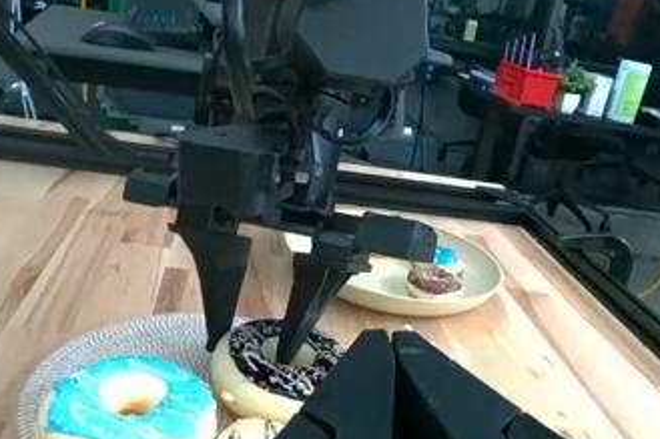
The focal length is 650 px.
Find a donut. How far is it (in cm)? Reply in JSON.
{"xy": [129, 411], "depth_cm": 32.1}
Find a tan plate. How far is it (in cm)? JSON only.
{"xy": [374, 289], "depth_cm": 55.1}
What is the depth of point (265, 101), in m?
0.34
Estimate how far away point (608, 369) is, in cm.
50.8
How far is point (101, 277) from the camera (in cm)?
50.3
